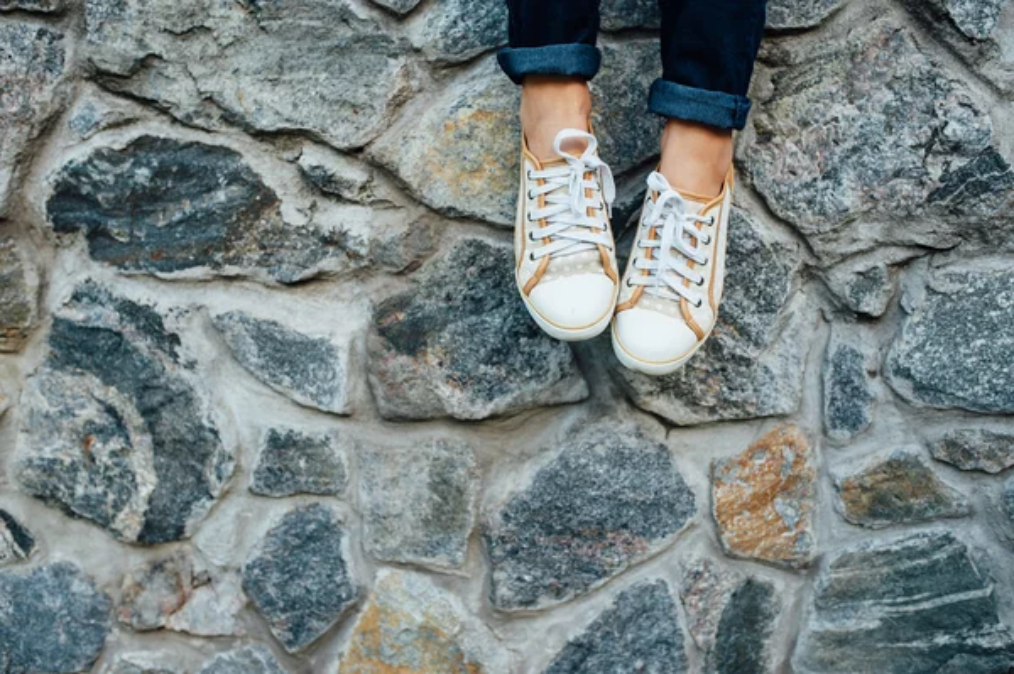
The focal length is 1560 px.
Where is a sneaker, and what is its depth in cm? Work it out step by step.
Location: (566, 240)
Opposite edges: (561, 130), (572, 340)
Size in the image = √((572 - 561)² + (340 - 130)²) = 210 px
Real size ≈ 20.9 cm
Depth = focal length × real size / size in the image = 1560 × 20.9 / 210 = 155.3 cm
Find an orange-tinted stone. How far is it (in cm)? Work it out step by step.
Location: (768, 499)
Opposite edges: (763, 559), (774, 429)
Size in the image = √((774 - 763)² + (559 - 429)²) = 130 px
Real size ≈ 14.7 cm
Depth = focal length × real size / size in the image = 1560 × 14.7 / 130 = 176.4 cm
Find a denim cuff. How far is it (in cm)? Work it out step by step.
Location: (550, 61)
Opposite edges: (497, 61), (600, 59)
Size in the image = √((600 - 497)² + (61 - 59)²) = 103 px
Real size ≈ 10.1 cm
Depth = focal length × real size / size in the image = 1560 × 10.1 / 103 = 153.0 cm
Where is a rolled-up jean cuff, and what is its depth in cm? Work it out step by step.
Location: (698, 105)
Opposite edges: (649, 95), (746, 114)
Size in the image = √((746 - 649)² + (114 - 95)²) = 99 px
Real size ≈ 9.6 cm
Depth = focal length × real size / size in the image = 1560 × 9.6 / 99 = 151.3 cm
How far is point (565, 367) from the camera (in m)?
1.71
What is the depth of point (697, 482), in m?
1.75
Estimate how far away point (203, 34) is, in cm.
166.7
